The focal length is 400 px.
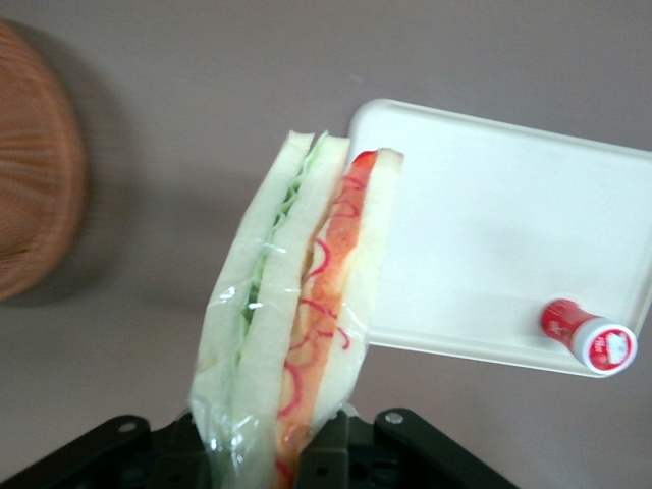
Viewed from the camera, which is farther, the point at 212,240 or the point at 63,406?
the point at 63,406

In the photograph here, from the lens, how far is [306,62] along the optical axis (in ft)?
1.32

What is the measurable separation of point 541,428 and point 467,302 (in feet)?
0.67

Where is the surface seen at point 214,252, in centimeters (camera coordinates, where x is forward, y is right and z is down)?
(44.2, -12.8, 0.3)

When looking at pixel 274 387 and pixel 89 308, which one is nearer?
pixel 274 387

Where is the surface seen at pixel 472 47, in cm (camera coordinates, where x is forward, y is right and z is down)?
(40.5, 14.8, -20.9)

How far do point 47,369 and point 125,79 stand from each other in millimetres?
346

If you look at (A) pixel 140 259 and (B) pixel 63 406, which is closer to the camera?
(A) pixel 140 259

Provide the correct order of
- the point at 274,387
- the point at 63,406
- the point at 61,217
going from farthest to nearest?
the point at 63,406, the point at 61,217, the point at 274,387

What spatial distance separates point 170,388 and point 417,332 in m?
0.30

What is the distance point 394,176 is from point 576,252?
38.8 cm

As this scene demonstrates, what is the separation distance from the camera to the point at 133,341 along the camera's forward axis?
1.515ft

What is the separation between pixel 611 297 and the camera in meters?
0.47

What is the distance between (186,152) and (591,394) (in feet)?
1.85

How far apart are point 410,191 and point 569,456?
16.16 inches

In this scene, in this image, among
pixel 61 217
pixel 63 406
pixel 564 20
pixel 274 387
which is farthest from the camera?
pixel 63 406

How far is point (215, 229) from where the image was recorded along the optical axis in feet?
1.43

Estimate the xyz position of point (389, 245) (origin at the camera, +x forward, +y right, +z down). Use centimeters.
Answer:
(44.4, 6.8, -0.5)

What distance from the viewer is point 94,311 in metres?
0.45

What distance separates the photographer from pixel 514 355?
0.48 m

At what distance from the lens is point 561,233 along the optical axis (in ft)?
1.47

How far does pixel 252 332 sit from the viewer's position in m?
0.11

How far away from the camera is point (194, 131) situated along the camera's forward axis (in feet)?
1.36
